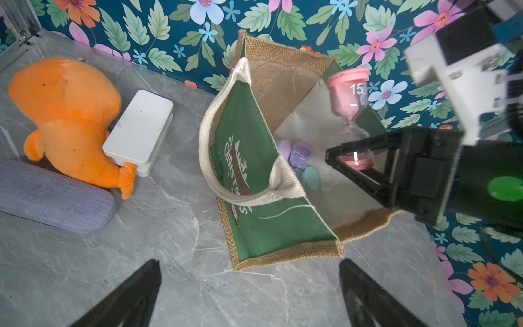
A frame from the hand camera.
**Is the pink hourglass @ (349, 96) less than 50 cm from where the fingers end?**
yes

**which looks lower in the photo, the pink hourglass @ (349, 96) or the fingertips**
the fingertips

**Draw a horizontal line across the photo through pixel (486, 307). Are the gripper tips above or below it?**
above

